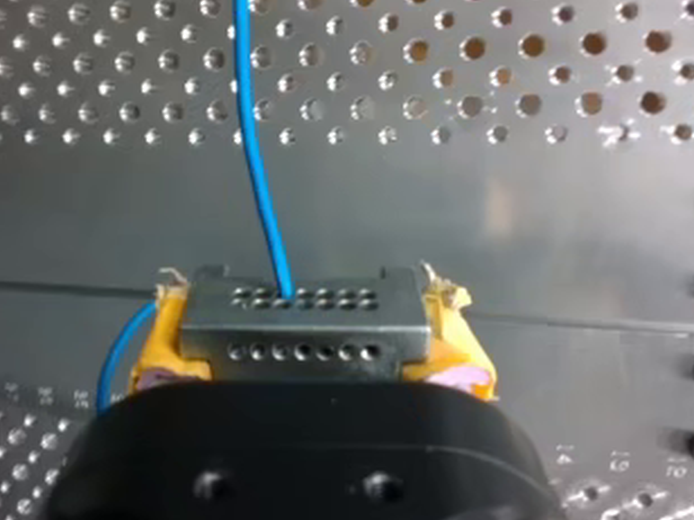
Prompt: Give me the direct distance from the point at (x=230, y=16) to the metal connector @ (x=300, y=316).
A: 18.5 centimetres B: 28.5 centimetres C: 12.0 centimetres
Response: A

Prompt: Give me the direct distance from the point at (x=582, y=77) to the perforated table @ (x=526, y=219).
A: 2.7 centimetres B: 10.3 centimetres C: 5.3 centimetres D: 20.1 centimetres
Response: C

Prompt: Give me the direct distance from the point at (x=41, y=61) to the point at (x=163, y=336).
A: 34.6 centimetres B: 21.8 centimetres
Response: B

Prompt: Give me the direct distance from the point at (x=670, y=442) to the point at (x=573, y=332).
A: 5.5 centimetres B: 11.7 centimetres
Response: A

